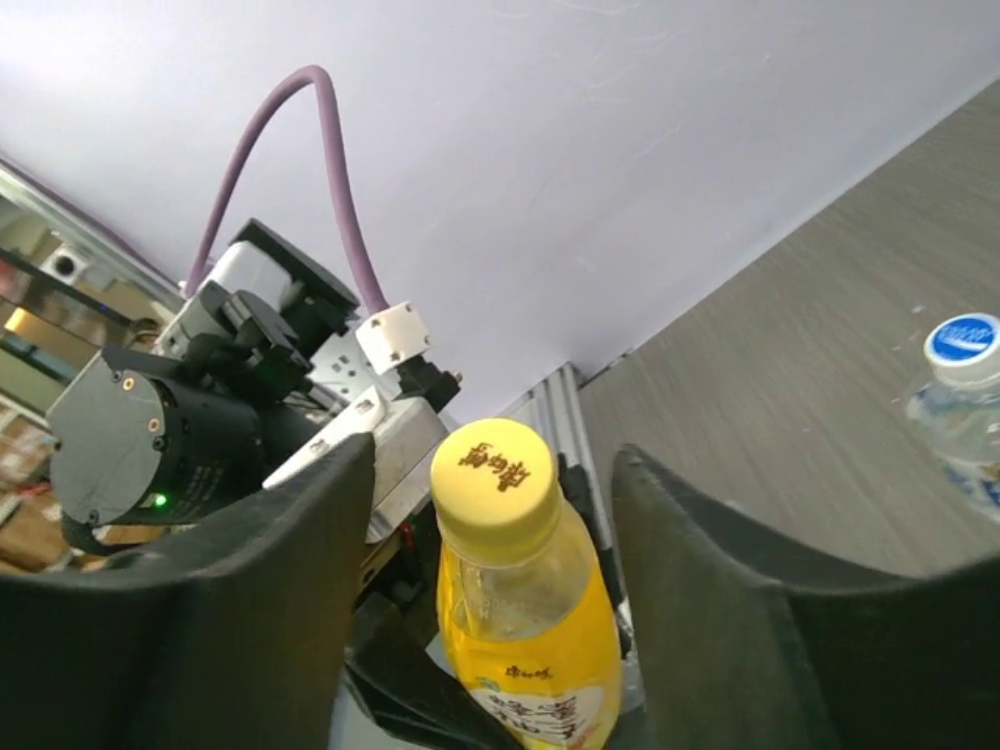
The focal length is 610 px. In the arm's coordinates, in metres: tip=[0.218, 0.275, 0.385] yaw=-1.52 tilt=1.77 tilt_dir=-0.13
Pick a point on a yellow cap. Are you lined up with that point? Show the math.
Yellow cap: pixel (494, 483)
Where the gripper would land if lowered straight down: below the picture
Offset right in the picture ≈ 0.002 m
Offset up in the picture ≈ -0.015 m (as if seen from straight overhead; perspective puts the point's pixel above the landing spot)
Picture right, in the arm's axes = (cos(yaw), sin(yaw)) = (cos(-1.52), sin(-1.52)) = (0.051, -0.999)
Picture up, in the arm's axes = (-sin(yaw), cos(yaw)) = (0.999, 0.051)
Move = offset right · picture right + offset up · picture up = 0.002 · (0.051, -0.999) + (-0.015) · (0.999, 0.051) = (-0.015, -0.003) m
Target = tip + move = (0.218, 0.275) + (-0.015, -0.003) = (0.203, 0.272) m
Distance to move = √((-0.015)² + (-0.003)²) = 0.015 m
Lined up (within 0.02 m)? 0.015 < 0.02, so yes
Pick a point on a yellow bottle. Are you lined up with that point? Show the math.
Yellow bottle: pixel (525, 617)
Where the gripper would land if lowered straight down: below the picture
Offset right in the picture ≈ -0.019 m
Offset up in the picture ≈ -0.020 m (as if seen from straight overhead; perspective puts the point's pixel above the landing spot)
Picture right, in the arm's axes = (cos(yaw), sin(yaw)) = (cos(-1.52), sin(-1.52)) = (0.051, -0.999)
Picture up, in the arm's axes = (-sin(yaw), cos(yaw)) = (0.999, 0.051)
Move = offset right · picture right + offset up · picture up = -0.019 · (0.051, -0.999) + (-0.020) · (0.999, 0.051) = (-0.021, 0.018) m
Target = tip + move = (0.218, 0.275) + (-0.021, 0.018) = (0.197, 0.293) m
Distance to move = √((-0.021)² + 0.018²) = 0.028 m
Lined up (within 0.02 m)? 0.028 ≥ 0.02, so no
